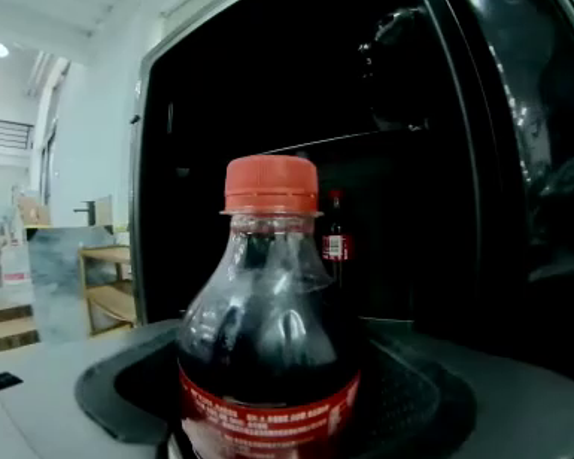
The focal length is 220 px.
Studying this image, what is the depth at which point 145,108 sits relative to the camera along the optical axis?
23.7 cm

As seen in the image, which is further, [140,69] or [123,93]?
[123,93]

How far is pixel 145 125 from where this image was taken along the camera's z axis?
240 mm

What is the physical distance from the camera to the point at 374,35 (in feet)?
0.49

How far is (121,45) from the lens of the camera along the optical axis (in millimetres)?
1235

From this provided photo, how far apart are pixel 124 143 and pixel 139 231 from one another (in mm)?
1427

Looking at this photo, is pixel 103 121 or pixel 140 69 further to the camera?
pixel 103 121

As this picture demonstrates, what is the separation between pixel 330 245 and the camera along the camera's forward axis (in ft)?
1.29

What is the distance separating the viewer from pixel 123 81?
1.19 metres

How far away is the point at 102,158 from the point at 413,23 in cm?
192.6

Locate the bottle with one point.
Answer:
(270, 356)

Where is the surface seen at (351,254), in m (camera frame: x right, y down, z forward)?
(0.111, 0.044, 0.387)

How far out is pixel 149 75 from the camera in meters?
0.23

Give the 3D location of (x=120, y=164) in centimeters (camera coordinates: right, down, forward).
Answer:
(-107.8, -40.0, 119.6)

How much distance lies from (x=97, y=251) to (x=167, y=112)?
1089 mm

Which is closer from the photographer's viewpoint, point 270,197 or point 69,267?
point 270,197

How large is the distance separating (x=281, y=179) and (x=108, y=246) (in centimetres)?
149.9

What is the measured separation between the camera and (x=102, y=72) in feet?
4.54
